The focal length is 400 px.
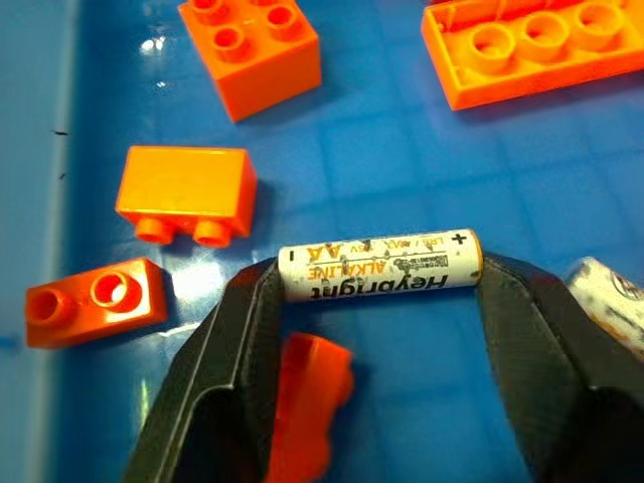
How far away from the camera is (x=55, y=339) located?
0.311ft

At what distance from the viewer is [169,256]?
113mm

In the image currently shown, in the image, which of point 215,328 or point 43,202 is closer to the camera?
point 215,328

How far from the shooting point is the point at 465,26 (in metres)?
0.122

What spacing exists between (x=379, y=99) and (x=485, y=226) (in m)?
0.052

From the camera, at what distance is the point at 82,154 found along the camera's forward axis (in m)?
0.121

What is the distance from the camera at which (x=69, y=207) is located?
0.116 meters

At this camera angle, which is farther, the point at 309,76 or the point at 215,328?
the point at 309,76

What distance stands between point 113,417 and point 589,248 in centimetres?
13.2

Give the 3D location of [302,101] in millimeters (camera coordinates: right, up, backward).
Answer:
(-5, 45, -127)

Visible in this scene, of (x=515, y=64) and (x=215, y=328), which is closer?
(x=215, y=328)

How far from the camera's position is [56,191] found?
0.116m

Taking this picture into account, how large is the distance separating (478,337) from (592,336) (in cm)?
3.9

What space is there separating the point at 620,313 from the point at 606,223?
0.032 metres

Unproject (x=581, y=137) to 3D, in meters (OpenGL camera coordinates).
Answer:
(0.079, 0.031, -0.117)

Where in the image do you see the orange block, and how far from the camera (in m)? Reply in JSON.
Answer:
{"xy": [302, 397], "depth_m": 0.087}

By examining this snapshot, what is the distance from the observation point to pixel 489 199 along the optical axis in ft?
0.372

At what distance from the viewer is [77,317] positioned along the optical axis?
9.6 centimetres
